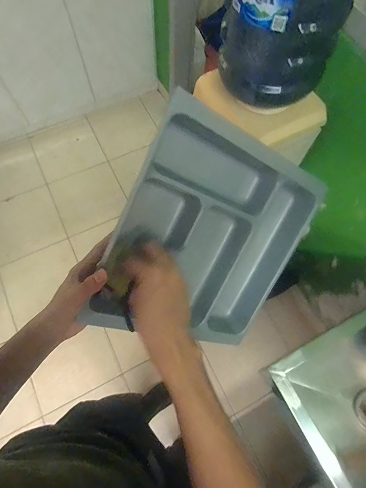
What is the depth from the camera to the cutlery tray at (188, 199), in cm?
46.9
